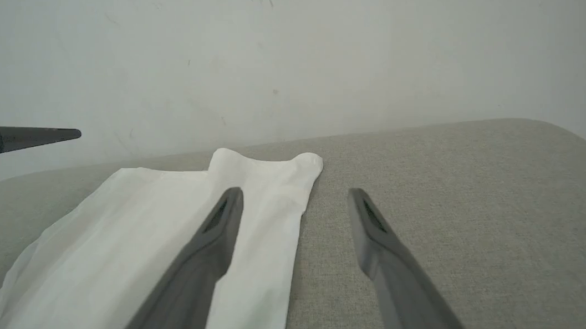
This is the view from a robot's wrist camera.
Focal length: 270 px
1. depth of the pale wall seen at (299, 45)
That's 47.4 centimeters.
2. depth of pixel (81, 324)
That's 21.6 centimeters.
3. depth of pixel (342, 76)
That's 50.0 centimeters.
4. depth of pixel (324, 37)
That's 46.2 centimeters.
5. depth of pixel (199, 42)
That's 48.5 centimeters.
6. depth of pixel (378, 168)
That's 32.6 centimeters.
